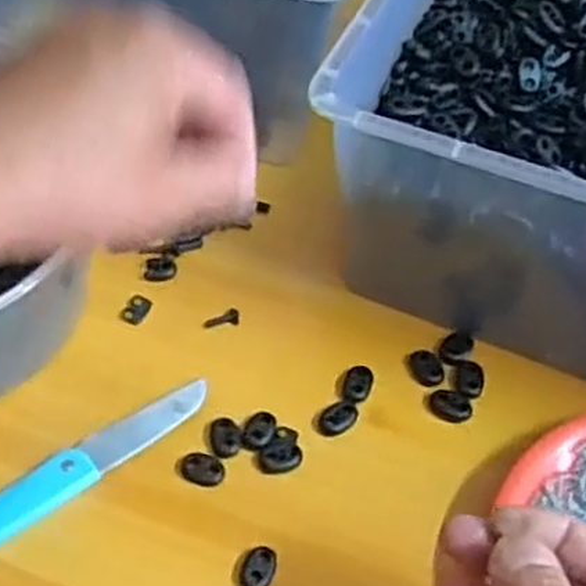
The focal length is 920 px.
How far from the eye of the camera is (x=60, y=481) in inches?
17.04

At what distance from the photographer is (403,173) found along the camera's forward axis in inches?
17.67

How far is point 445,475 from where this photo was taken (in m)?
0.46

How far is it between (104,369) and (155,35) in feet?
0.75

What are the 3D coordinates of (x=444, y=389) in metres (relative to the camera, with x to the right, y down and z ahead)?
(0.079, 0.051, 0.490)

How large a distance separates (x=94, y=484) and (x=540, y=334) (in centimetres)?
25.7

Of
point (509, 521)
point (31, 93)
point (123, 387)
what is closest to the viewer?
point (31, 93)

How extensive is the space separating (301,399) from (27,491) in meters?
0.14

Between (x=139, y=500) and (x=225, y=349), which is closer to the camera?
(x=139, y=500)

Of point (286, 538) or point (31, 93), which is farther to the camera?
point (286, 538)

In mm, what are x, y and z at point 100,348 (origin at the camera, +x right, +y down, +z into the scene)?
(-104, 30, 493)

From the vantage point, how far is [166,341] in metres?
0.50

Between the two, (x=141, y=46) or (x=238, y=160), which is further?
(x=238, y=160)

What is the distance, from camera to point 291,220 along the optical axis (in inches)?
22.06

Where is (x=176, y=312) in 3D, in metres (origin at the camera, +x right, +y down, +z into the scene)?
(-0.065, 0.011, 0.511)

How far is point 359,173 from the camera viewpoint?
1.486ft

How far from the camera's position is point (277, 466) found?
454mm

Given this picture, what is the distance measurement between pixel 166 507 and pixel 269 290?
0.14 m

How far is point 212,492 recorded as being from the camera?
0.44 m

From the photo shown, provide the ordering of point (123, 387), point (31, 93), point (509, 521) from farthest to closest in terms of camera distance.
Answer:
1. point (123, 387)
2. point (509, 521)
3. point (31, 93)

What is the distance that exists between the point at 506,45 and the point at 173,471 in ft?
1.00

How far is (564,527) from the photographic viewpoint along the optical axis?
32.5 cm

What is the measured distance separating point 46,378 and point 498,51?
312 millimetres
